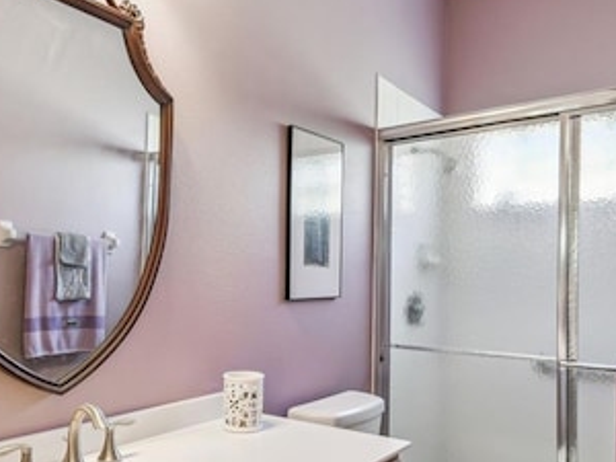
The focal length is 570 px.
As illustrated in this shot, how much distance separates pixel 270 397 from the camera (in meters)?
1.82

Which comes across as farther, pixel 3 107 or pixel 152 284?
pixel 152 284

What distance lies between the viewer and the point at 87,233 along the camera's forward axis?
127 cm

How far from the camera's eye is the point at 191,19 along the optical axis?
5.28ft

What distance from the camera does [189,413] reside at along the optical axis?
1483mm

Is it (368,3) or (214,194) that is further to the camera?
(368,3)

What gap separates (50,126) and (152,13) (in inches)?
17.7

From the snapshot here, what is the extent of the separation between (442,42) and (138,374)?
8.22 feet

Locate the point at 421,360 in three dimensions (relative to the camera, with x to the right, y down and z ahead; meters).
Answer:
(0.48, 0.56, 2.46)

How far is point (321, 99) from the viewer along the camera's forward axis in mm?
2159

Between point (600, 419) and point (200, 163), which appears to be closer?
point (200, 163)

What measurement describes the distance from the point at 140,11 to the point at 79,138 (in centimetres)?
39

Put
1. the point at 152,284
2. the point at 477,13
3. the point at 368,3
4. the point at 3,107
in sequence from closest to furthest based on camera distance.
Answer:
the point at 3,107 < the point at 152,284 < the point at 368,3 < the point at 477,13

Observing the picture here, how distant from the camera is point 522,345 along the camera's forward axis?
2270mm

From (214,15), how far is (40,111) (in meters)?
0.67

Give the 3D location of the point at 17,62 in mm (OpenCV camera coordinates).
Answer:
(-606, -346, 1170)

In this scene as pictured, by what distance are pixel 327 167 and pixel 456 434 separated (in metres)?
1.26

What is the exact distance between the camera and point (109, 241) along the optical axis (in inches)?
51.8

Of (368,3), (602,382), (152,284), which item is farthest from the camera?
(368,3)

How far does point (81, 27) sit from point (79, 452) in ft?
3.06

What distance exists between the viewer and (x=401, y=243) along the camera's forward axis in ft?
8.31

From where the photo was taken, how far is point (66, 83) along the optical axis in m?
1.27

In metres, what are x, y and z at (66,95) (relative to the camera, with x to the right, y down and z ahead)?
(-0.54, -0.30, 1.27)
